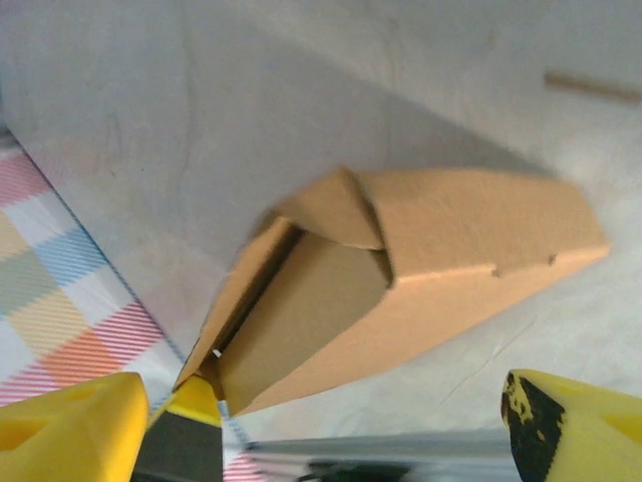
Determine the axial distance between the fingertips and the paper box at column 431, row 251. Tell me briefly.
Approx. 46 millimetres.
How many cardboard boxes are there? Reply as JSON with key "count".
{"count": 1}
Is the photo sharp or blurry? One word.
Blurry
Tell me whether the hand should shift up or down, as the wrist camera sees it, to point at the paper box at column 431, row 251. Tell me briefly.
Camera frame says up.
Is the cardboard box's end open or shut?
The end of the cardboard box is open.
